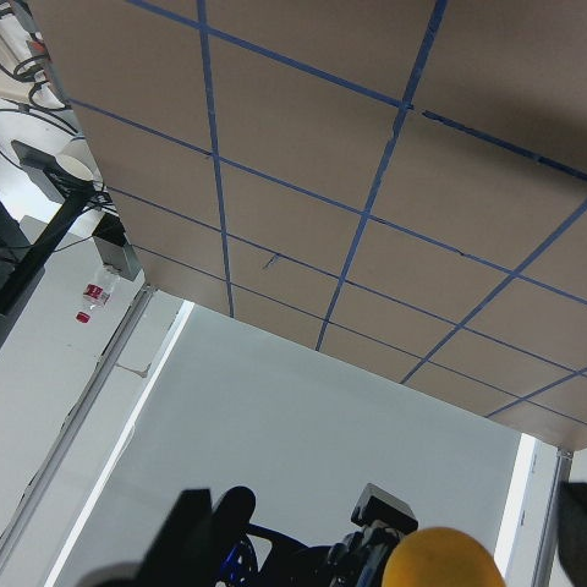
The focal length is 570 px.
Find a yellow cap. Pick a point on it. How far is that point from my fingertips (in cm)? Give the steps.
Where the fingertips would meet: at (382, 502), depth ≈ 16.0 cm
Yellow cap: at (433, 557), depth ≈ 16.4 cm
Ahead = object depth − fingertip depth = 16.4 − 16.0 = 0.4 cm
Right of the fingertips ≈ 1.5 cm
Down from the fingertips ≈ 1.8 cm
Straight-line distance = √(ahead² + right² + down²) = √(0.4² + 1.5² + 1.8²) = 2.4 cm
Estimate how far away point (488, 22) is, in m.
0.498
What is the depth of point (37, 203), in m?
1.450
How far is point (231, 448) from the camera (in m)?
2.299
